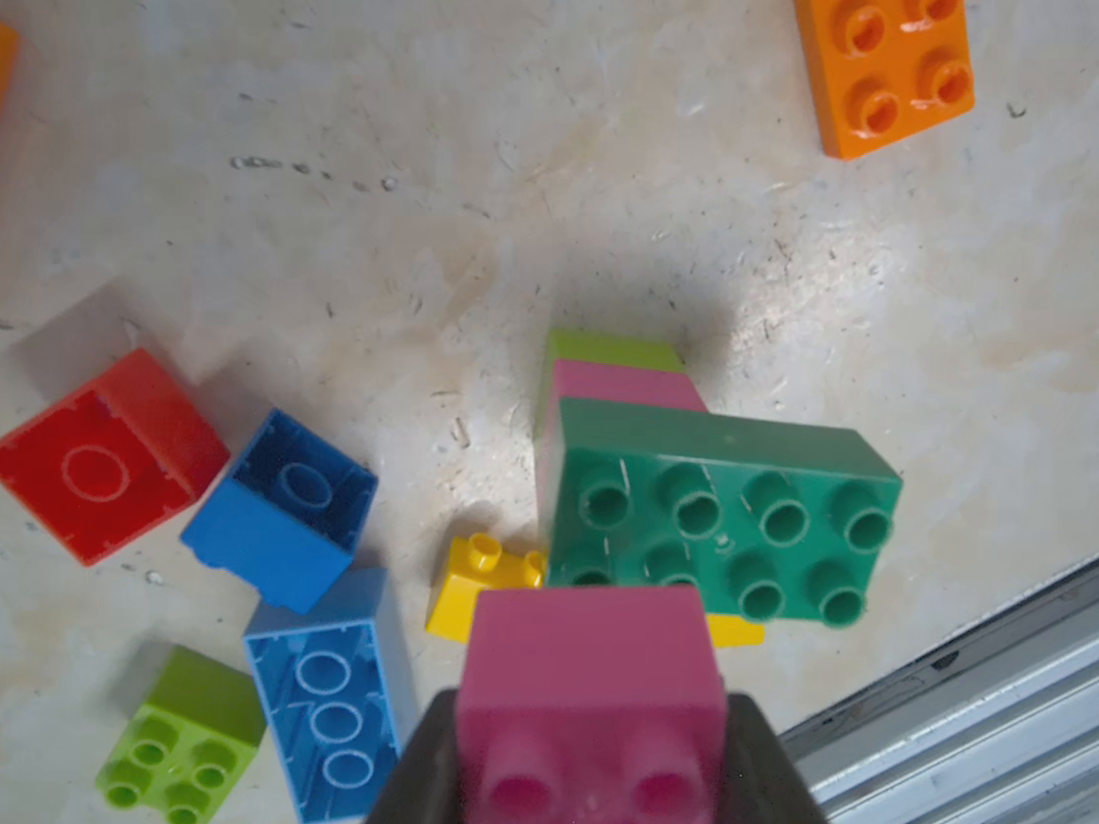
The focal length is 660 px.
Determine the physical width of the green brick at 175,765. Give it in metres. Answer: 0.030 m.
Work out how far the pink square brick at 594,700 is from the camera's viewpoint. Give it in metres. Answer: 0.077 m.
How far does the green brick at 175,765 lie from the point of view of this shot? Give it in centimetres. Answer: 17.3 cm.
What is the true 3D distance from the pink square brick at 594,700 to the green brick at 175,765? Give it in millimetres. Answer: 159 mm.
